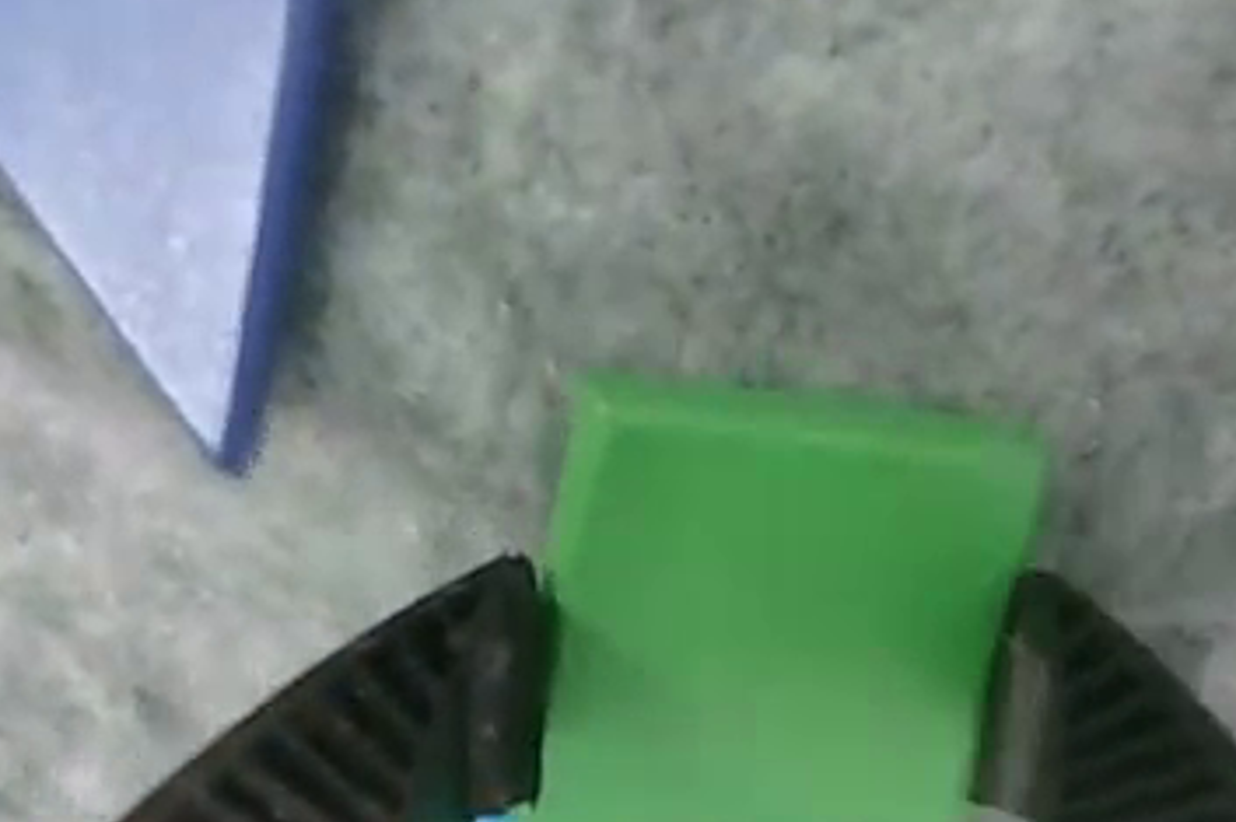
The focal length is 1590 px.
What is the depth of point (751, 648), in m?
0.117
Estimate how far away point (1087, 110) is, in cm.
11.3
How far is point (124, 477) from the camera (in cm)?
12.5
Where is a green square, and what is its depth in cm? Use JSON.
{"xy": [789, 568], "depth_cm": 11.4}
